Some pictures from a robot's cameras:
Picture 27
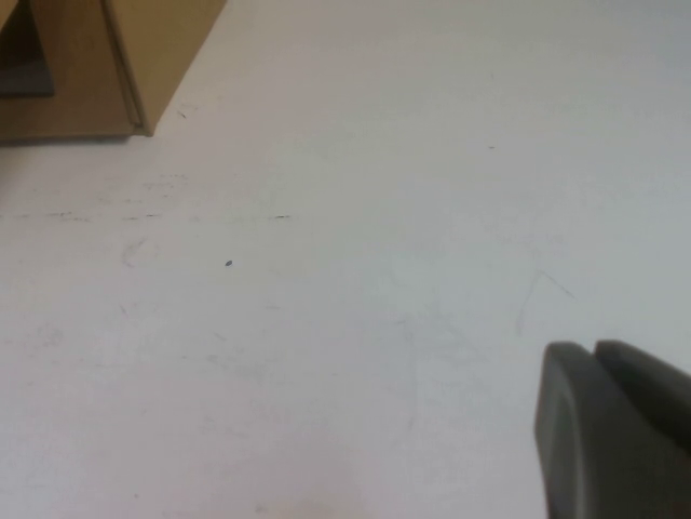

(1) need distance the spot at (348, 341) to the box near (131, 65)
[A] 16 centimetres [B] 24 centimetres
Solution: B
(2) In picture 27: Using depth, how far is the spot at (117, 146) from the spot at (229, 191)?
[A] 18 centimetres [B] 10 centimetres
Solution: B
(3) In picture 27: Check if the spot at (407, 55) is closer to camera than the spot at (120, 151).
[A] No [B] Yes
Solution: A
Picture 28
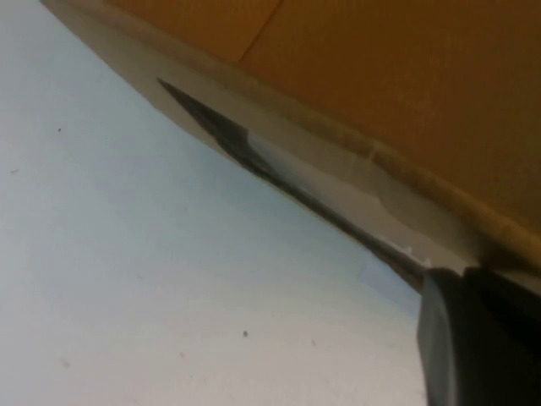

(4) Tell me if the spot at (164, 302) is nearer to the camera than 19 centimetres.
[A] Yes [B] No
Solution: B
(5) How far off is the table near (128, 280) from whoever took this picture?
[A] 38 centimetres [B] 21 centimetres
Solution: A
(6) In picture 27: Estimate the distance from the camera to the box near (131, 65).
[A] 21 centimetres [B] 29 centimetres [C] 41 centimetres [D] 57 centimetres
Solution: C
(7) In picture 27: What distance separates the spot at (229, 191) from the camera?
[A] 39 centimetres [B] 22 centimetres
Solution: A
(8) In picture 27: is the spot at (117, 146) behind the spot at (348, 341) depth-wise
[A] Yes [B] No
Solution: A
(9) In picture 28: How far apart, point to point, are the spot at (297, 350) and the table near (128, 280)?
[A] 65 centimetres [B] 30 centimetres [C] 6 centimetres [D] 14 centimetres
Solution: D
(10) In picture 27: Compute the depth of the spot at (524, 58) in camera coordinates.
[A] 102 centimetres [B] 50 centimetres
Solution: B
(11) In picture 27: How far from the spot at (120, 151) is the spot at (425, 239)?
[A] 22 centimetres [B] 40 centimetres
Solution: A
